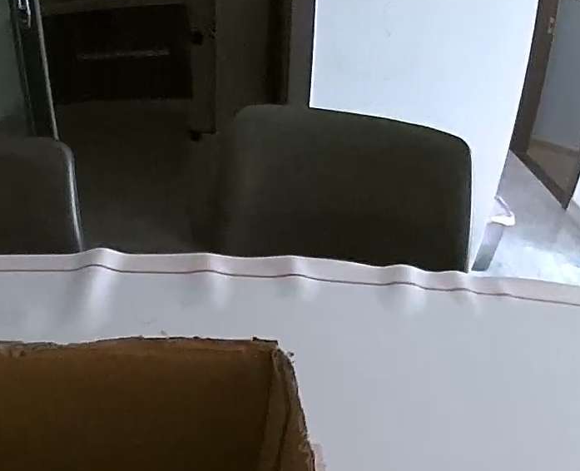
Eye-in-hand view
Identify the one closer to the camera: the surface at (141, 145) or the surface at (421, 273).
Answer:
surface at (421, 273)
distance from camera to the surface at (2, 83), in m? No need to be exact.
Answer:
1.3
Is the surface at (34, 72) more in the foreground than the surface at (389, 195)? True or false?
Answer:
False.
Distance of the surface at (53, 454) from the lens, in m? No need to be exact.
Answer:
0.3
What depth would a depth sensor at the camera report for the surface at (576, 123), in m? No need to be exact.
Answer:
3.1
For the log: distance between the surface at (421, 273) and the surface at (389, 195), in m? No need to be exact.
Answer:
0.2
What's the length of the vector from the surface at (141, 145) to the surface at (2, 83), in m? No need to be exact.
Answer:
1.3
